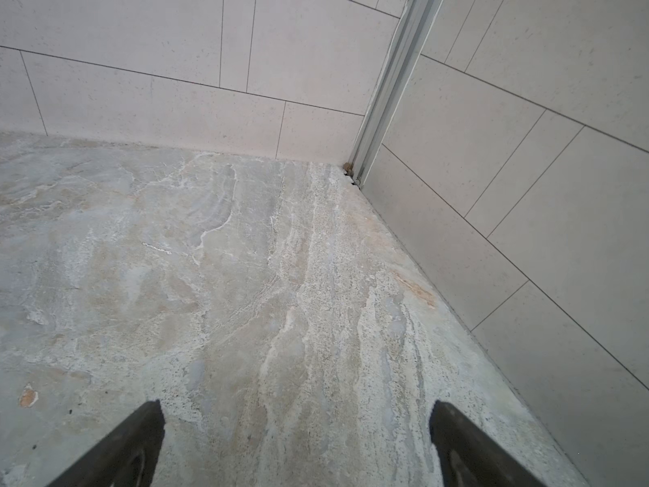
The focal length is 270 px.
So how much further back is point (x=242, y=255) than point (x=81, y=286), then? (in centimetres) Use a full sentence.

Taking point (x=81, y=286) as the reference, point (x=242, y=255) is farther away by 7.6 centimeters.

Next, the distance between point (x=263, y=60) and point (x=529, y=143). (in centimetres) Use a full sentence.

Between point (x=263, y=60) and point (x=529, y=143), the distance is 32.9 centimeters.

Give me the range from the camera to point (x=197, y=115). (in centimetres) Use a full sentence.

Point (x=197, y=115) lies at roughly 38.0 centimeters from the camera.

